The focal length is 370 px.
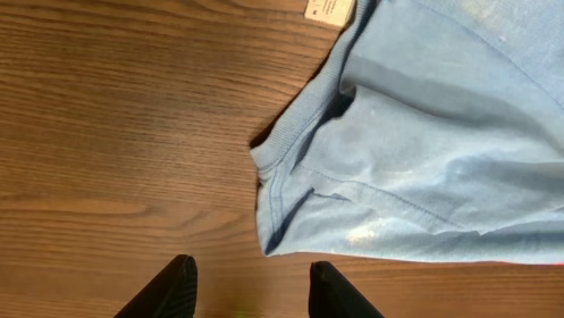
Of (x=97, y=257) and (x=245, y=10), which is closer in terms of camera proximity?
(x=245, y=10)

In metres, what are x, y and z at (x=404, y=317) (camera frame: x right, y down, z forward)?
(0.119, 0.154, 0.374)

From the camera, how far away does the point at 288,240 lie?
296 mm

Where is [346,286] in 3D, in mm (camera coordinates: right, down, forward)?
(13, 26, 78)

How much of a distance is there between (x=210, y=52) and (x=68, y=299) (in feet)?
0.877

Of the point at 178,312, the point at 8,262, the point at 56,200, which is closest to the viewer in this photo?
the point at 178,312

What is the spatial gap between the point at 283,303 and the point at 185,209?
0.141 meters

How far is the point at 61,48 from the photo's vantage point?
0.198 metres

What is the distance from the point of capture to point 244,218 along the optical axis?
283mm

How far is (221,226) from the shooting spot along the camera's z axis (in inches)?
11.25

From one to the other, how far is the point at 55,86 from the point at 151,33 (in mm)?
71

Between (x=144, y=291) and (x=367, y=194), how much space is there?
8.86 inches

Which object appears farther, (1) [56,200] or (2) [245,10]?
(1) [56,200]

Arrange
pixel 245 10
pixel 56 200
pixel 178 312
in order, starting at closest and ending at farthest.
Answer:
pixel 178 312, pixel 245 10, pixel 56 200

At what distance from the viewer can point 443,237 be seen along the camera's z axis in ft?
1.023

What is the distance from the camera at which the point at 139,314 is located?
0.208 feet

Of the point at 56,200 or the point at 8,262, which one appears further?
the point at 8,262

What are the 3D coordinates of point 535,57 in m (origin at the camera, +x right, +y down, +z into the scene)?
(0.150, -0.061, 0.227)

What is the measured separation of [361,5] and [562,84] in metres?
0.142

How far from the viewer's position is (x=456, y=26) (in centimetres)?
21.2

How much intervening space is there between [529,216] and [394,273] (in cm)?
11.5

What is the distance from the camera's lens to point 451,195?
285 mm

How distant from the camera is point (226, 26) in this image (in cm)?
20.0
